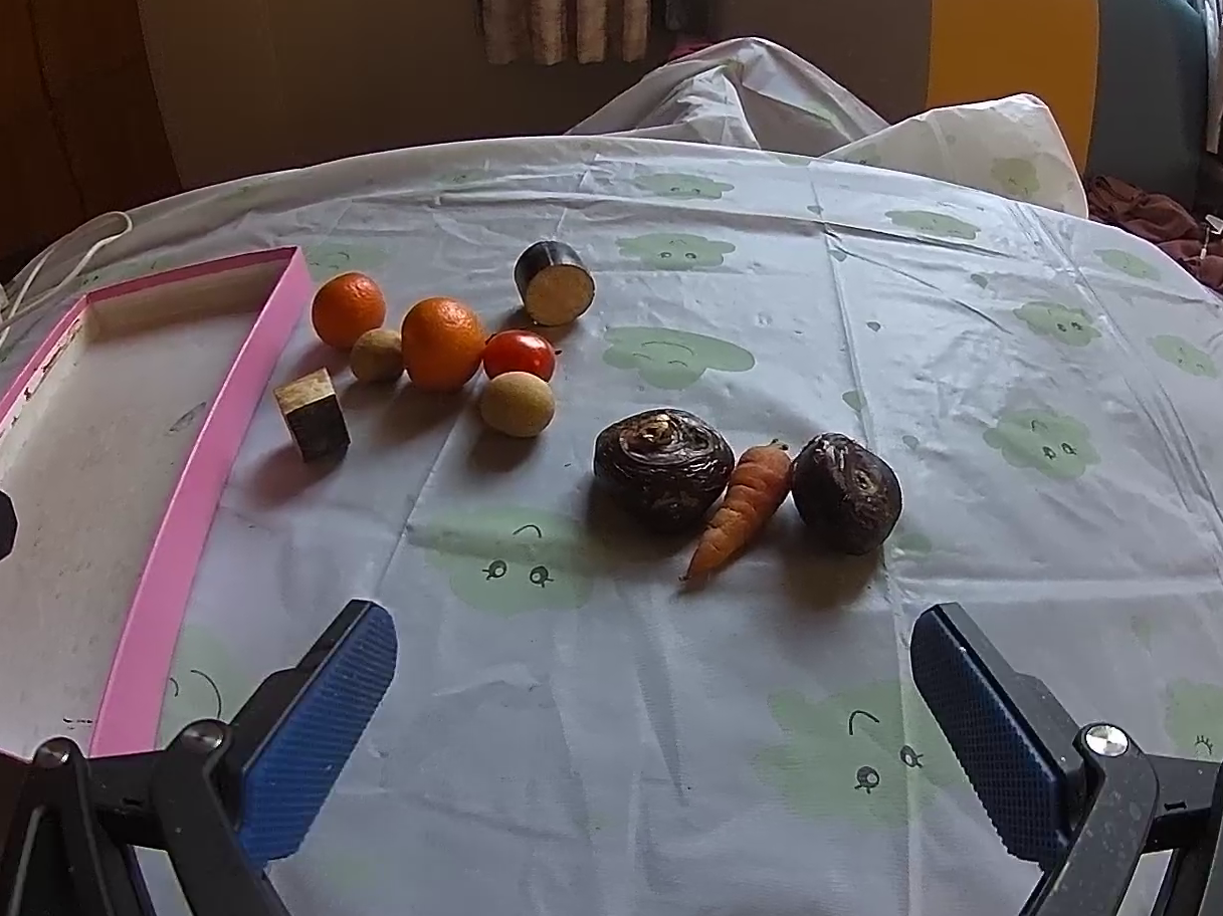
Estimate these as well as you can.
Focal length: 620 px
Prompt: Suppose the carrot at [760, 482] leans over sideways onto the pale yellow ball at [515, 405]. Which side of the carrot at [760, 482] should be propped, left or right, camera's view?
Response: left

Prompt: Suppose a robot labels objects in order along a horizontal pass, and the pale yellow ball at [515, 405] gets an earlier label than the carrot at [760, 482]. Did it start at the right or left?
Response: left

